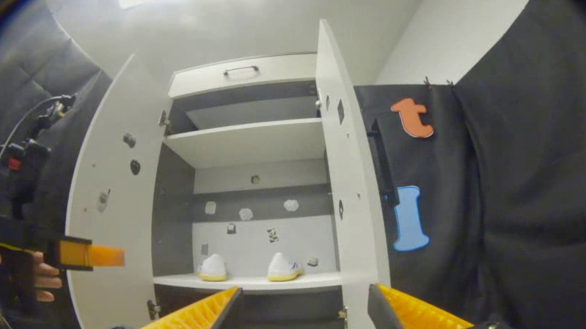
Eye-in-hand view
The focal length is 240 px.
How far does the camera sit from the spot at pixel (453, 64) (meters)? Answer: around 1.108 m
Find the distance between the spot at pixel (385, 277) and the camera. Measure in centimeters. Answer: around 21.5 cm
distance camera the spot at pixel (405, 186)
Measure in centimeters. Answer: around 95.6 cm
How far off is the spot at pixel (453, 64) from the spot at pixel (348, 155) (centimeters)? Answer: around 139.8 cm
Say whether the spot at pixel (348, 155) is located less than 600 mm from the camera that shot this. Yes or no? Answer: yes
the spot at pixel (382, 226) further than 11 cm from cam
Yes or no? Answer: yes
